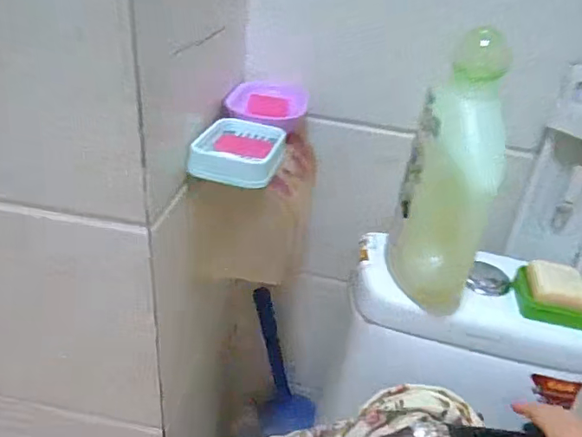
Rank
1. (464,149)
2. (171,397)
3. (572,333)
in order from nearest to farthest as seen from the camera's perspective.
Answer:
(464,149) < (572,333) < (171,397)

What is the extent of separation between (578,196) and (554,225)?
0.191ft

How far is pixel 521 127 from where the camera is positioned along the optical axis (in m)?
0.706

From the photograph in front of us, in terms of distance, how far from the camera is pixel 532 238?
0.742m

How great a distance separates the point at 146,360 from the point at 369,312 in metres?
0.472

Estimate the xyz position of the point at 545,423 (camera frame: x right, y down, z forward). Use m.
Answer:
(0.252, 0.203, 0.482)

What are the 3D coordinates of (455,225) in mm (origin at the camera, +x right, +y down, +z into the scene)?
(189, 8, 560)

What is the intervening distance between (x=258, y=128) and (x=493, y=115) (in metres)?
0.265

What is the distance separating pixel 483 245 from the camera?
0.796 metres

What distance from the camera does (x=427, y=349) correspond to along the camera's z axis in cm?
68.9

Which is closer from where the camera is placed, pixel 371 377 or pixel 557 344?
pixel 557 344

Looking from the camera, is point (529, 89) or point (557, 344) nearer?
point (557, 344)

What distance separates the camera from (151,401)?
3.076 ft

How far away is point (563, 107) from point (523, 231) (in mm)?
192

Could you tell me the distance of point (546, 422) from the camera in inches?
18.95

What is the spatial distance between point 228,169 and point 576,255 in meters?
0.524

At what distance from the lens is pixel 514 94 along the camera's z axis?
0.701m

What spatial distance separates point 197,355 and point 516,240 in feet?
2.121

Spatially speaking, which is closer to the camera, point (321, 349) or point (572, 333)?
point (572, 333)

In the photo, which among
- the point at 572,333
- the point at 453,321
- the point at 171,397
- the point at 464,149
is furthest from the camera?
the point at 171,397

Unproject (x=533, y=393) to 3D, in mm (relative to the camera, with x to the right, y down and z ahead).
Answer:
(310, 223, 621)

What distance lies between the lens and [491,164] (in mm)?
523

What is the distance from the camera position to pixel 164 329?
0.949 m
